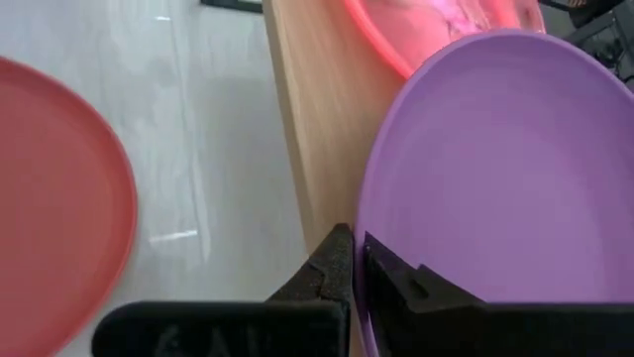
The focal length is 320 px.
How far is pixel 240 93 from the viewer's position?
0.921ft

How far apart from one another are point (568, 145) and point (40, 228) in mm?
297

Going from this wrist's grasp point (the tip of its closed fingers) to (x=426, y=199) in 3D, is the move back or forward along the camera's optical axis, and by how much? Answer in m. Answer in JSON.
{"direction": "forward", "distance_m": 0.023}

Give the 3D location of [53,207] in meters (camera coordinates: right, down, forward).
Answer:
(-0.161, 0.017, 0.194)

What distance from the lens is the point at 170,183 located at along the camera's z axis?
9.41 inches

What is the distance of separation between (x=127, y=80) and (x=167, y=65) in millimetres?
33

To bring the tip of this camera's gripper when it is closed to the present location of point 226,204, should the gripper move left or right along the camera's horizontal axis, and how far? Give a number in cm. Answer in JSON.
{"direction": "left", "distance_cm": 8.3}

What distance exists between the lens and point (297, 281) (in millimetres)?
67

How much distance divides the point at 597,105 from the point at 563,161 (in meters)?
0.031

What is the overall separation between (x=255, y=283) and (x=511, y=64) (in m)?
0.217

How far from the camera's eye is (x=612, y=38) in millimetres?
1944

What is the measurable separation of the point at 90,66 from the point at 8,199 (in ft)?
0.348

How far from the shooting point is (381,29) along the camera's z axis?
0.502 ft

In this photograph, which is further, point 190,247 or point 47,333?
point 190,247

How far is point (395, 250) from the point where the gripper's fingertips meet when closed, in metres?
0.026

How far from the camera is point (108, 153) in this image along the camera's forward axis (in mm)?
207

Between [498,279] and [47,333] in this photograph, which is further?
[47,333]

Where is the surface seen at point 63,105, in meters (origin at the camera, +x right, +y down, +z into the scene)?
(-0.159, -0.046, 0.198)

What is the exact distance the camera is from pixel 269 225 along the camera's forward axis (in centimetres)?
26.5

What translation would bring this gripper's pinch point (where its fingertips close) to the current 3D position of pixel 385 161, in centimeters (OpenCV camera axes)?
(1.5, -2.5, 1.1)

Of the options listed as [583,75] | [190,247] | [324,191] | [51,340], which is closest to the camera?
[324,191]

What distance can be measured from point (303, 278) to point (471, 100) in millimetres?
116

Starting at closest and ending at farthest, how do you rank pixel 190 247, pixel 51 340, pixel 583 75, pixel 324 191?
pixel 324 191
pixel 583 75
pixel 51 340
pixel 190 247

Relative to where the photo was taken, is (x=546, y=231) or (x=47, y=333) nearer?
(x=546, y=231)

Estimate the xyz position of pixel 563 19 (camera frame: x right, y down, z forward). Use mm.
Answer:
(1927, -1261, 2504)

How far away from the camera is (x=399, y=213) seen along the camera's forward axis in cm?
12.6

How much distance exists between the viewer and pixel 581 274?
0.156 meters
